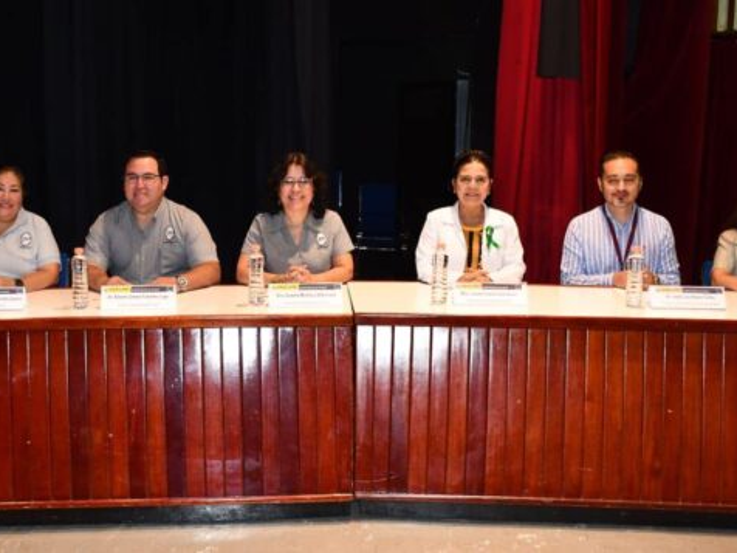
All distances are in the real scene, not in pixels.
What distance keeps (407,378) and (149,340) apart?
72 centimetres

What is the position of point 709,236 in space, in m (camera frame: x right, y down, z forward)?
(1.57, -0.19, 4.35)

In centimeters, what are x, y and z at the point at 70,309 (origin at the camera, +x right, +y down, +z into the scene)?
(-85, 9, 256)

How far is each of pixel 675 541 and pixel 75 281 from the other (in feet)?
5.99

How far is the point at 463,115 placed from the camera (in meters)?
4.00

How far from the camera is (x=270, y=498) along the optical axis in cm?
253

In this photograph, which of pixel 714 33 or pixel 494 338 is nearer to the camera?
pixel 494 338

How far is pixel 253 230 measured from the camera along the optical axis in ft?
11.1

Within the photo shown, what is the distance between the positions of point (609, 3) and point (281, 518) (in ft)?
8.39

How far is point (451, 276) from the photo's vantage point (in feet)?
10.7

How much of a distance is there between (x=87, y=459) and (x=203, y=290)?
749mm

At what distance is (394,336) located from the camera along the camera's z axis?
2531 millimetres

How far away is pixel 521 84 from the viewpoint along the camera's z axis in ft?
12.5

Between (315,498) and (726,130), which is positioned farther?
(726,130)

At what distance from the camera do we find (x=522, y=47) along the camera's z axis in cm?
381

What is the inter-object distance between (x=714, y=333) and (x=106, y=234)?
82.0 inches

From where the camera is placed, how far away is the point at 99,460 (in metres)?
2.46

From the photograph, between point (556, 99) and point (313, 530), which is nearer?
point (313, 530)

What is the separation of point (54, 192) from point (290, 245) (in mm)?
1134

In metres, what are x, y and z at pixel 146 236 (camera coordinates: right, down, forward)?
(-0.83, -0.15, 3.34)

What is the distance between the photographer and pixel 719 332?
253 cm
